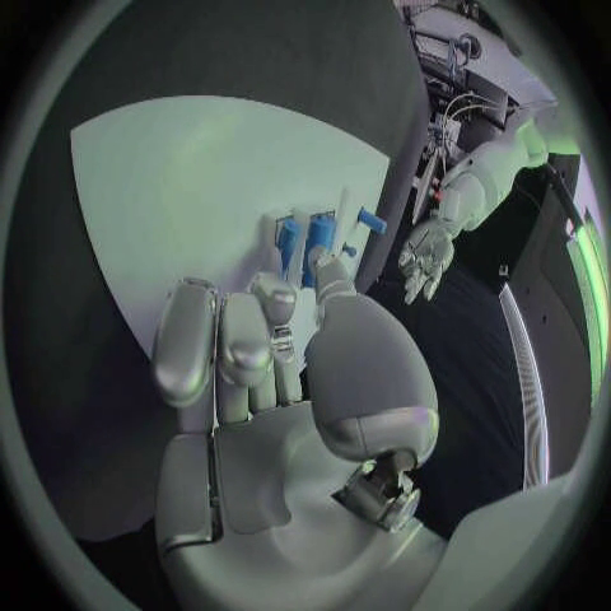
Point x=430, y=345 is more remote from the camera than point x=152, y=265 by 88 cm.
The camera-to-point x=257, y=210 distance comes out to 13 cm.
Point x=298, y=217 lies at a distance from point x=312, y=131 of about 7 cm.
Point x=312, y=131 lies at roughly 13 cm from the camera.
